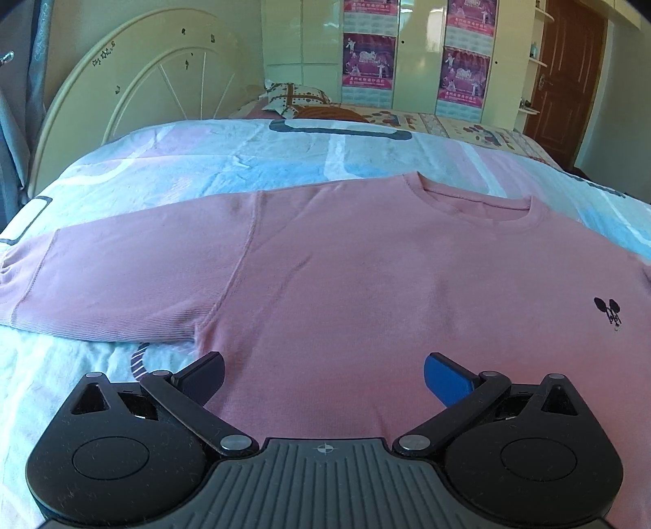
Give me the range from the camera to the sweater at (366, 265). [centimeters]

The sweater at (366, 265) has a depth from the camera of 25 cm.

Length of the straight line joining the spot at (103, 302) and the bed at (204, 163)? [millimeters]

The direct distance between the spot at (103, 302) and the bed at (204, 163) works out to 251 mm.

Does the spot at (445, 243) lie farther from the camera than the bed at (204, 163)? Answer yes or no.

No.

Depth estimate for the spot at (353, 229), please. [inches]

Measured from the camera, the spot at (353, 229) is 11 in away.

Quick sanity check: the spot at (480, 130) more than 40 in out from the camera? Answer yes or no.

Yes.

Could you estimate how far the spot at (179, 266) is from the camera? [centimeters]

Seen from the camera, the spot at (179, 266) lies at a depth of 24 cm.

